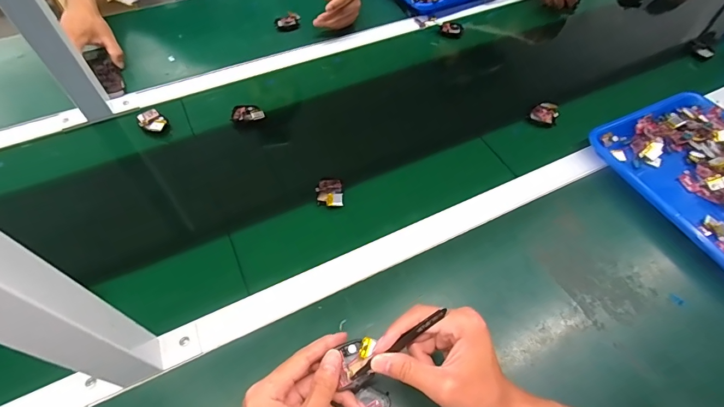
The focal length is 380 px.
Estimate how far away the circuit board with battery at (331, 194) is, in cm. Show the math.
Edge pixels: (329, 178), (329, 207)
Real size across the line of sight ≈ 4.1 cm
Apparent size = 207 - 178 = 29 px
Depth = focal length * real size / apparent size = 380 * 4.1 / 29 = 53.7 cm
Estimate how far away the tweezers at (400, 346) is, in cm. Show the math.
Edge pixels: (357, 377), (444, 307)
Real size across the line of sight ≈ 9.7 cm
Apparent size = sqrt((444 - 357)^2 + (377 - 307)^2) = 112 px
Depth = focal length * real size / apparent size = 380 * 9.7 / 112 = 32.9 cm
